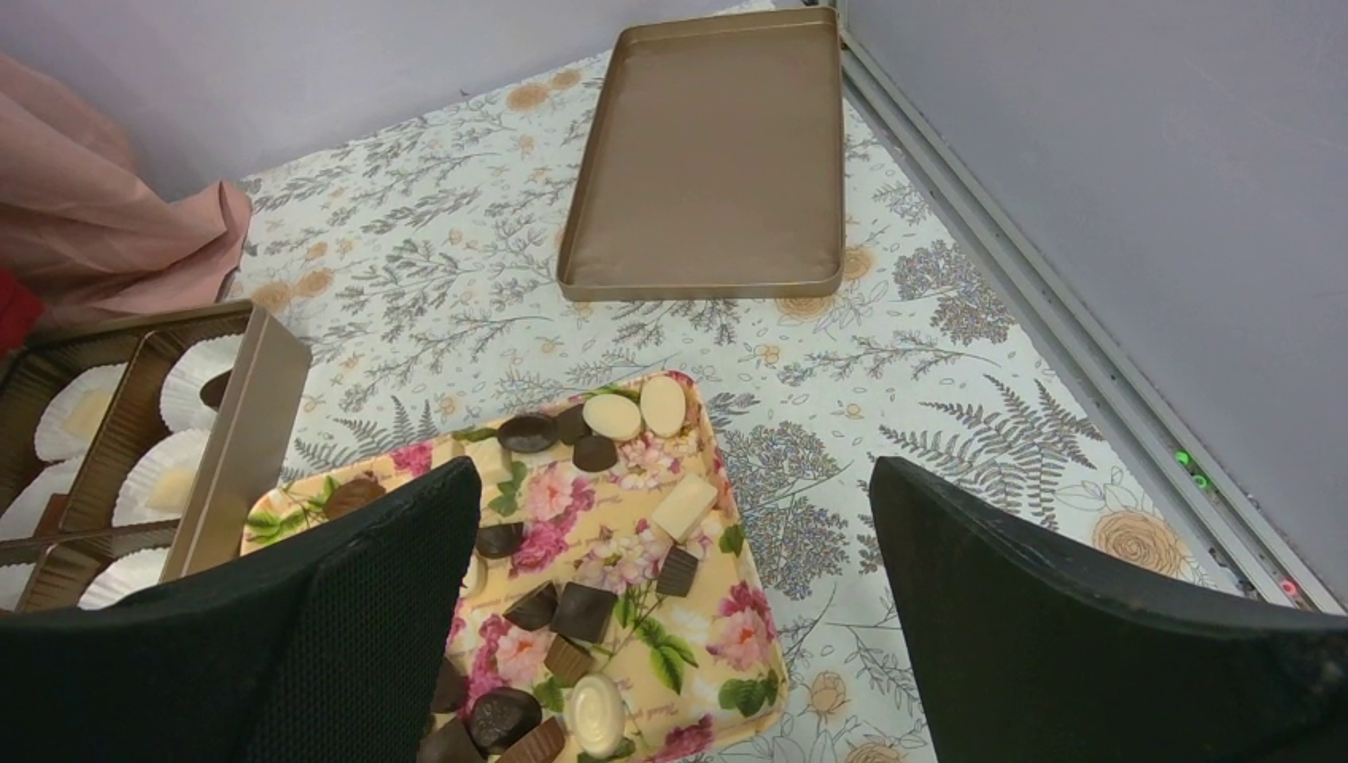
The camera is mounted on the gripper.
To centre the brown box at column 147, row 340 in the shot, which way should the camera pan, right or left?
left
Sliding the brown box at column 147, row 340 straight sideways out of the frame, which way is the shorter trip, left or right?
left
